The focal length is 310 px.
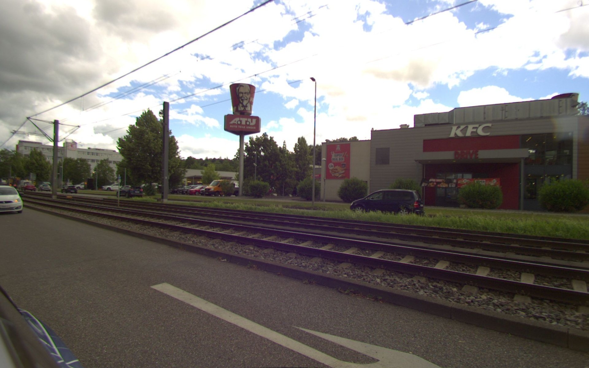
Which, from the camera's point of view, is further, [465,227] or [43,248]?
[465,227]

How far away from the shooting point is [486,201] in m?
22.0

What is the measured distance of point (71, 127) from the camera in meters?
30.4

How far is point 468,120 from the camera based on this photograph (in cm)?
3042

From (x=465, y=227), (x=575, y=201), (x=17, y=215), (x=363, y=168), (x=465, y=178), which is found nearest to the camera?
(x=465, y=227)

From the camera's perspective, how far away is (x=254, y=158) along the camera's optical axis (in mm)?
41880

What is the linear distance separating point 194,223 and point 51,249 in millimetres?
4694

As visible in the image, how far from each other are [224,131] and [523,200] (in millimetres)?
32583

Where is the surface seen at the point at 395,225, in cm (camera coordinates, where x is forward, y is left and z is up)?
(1109, -381, -150)

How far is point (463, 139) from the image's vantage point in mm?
29246

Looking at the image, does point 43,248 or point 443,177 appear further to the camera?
point 443,177

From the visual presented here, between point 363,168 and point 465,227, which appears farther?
point 363,168

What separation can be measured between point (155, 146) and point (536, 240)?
41.1 meters

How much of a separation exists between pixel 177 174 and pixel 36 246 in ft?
152

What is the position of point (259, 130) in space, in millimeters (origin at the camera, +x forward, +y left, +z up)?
(40590, 3990, 6728)

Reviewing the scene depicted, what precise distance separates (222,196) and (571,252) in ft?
120

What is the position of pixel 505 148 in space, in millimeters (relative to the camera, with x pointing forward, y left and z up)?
(27552, -19397, 3022)

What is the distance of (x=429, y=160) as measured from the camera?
26.0 metres

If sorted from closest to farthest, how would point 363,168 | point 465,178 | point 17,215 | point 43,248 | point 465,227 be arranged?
point 43,248
point 465,227
point 17,215
point 465,178
point 363,168

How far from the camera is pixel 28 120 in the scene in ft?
89.9

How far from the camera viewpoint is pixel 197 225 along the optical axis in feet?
37.6

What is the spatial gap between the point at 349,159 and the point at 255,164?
11443 millimetres

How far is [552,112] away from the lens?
2718cm
